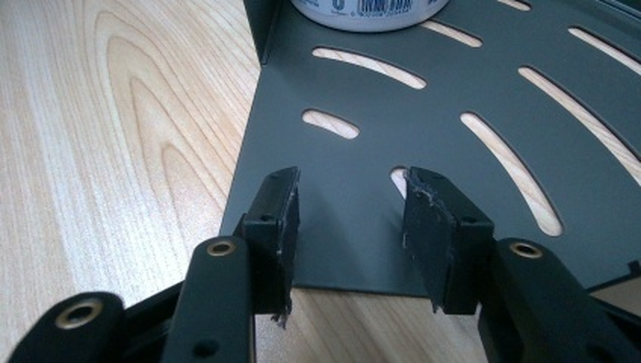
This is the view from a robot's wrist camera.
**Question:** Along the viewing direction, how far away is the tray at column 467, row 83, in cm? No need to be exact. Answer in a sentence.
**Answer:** The tray at column 467, row 83 appears at a camera distance of 14 centimeters.

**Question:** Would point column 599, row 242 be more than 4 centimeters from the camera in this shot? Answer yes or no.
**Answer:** Yes.

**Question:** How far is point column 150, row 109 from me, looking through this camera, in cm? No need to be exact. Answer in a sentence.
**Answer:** Point column 150, row 109 lies at roughly 15 centimeters from the camera.

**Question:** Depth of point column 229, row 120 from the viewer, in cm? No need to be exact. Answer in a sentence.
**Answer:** The distance from the camera to point column 229, row 120 is 14 centimeters.

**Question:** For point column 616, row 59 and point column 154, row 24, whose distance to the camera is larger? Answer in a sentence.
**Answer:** Comparing how far point column 616, row 59 and point column 154, row 24 are from the camera, the farther is point column 154, row 24.

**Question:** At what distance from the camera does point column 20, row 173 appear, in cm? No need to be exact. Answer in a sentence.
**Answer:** From where the picture was taken, point column 20, row 173 is about 13 centimeters away.

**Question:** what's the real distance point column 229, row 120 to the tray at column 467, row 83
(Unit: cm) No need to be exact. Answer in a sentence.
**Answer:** The 3D distance between point column 229, row 120 and the tray at column 467, row 83 comes to 11 centimeters.

